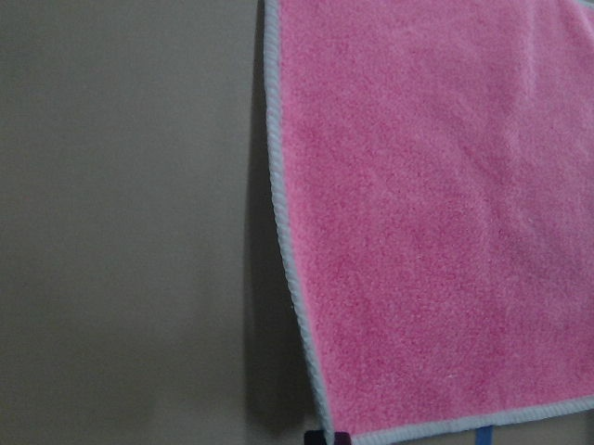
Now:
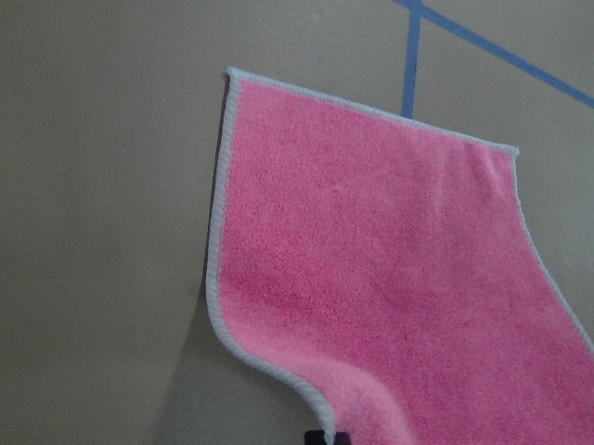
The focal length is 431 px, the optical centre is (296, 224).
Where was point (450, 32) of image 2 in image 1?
out of view
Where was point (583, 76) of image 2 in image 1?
out of view
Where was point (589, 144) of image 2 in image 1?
out of view
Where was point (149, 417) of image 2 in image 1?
out of view
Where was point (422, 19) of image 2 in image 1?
out of view
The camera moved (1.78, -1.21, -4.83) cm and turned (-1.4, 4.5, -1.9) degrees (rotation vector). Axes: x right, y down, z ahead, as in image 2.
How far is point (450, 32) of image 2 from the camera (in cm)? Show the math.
In image 1: out of view, so can't triangulate
Depth by eye ≈ 31.8 cm
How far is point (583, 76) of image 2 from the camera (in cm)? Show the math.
In image 1: out of view, so can't triangulate
Depth by eye ≈ 38.9 cm
